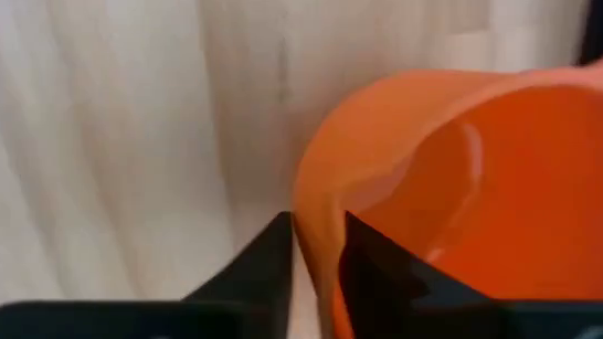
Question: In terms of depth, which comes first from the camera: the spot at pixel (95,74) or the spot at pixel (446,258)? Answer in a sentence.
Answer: That would be the spot at pixel (95,74).

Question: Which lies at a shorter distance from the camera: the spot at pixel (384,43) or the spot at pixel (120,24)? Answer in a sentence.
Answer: The spot at pixel (120,24) is in front.

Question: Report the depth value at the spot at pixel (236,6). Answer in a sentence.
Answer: The depth is 9.8cm.

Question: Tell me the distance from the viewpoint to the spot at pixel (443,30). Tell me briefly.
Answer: Looks like 11.8cm.

